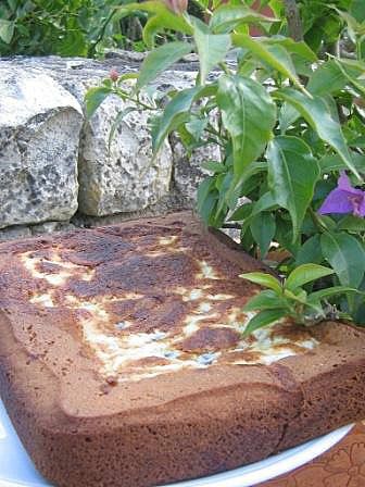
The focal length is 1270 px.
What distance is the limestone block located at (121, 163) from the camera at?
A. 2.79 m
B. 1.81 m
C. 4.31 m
B. 1.81 m
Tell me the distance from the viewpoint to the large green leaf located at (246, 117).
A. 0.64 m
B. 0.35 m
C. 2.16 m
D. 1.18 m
D. 1.18 m
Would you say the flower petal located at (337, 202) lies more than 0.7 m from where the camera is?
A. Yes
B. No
A. Yes
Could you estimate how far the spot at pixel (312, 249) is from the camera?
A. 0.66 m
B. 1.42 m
B. 1.42 m
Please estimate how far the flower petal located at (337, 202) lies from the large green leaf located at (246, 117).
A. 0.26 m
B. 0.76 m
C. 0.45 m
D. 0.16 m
A. 0.26 m
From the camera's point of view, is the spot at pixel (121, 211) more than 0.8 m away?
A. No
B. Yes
B. Yes
